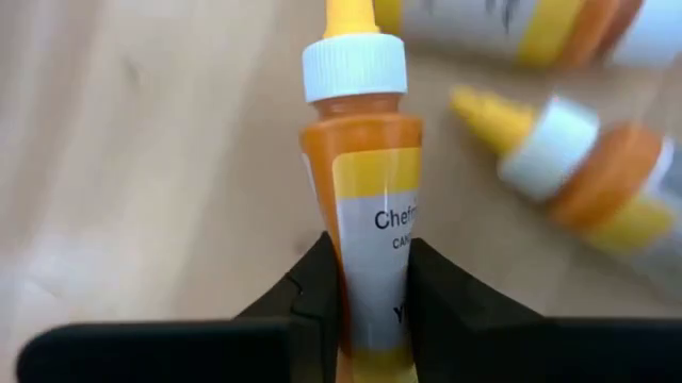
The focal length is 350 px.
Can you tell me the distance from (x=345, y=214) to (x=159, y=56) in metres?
0.126

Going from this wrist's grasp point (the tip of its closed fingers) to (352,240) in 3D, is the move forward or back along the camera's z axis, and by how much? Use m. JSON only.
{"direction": "back", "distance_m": 0.028}

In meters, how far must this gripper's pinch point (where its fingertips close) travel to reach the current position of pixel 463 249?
0.034

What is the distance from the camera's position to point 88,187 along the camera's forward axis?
0.534ft

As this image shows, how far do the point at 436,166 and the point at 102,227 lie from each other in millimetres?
152

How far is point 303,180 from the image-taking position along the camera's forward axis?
0.440ft

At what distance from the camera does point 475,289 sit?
0.224ft

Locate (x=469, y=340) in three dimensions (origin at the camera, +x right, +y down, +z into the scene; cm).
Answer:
(2.2, 2.5, 5.8)

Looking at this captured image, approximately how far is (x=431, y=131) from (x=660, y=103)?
2.66 inches

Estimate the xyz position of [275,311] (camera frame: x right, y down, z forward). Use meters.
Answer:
(-0.011, 0.021, 0.060)

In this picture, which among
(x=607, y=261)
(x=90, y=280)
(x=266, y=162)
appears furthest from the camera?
(x=90, y=280)

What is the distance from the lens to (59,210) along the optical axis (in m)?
0.168

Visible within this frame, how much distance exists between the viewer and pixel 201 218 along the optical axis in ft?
0.479

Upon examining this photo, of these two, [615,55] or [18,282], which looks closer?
[615,55]

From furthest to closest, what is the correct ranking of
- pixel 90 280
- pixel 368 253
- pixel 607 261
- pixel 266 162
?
pixel 90 280 → pixel 266 162 → pixel 607 261 → pixel 368 253

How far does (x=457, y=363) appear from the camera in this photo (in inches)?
2.46

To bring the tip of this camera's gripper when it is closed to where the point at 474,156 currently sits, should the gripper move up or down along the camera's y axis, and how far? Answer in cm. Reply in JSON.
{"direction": "up", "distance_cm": 2.9}

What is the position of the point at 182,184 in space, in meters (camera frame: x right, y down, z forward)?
(-0.067, -0.002, 0.149)

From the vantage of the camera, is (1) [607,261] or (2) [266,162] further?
(2) [266,162]

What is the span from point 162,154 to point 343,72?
108mm

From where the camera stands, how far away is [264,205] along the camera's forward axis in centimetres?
13.8

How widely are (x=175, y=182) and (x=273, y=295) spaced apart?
10.4 centimetres

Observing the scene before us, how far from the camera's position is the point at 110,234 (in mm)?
159

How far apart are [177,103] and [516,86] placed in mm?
134

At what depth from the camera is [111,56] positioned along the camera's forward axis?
0.524 feet

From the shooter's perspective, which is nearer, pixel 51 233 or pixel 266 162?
pixel 266 162

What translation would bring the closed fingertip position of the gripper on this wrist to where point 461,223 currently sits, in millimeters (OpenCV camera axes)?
(32, -6, 10)
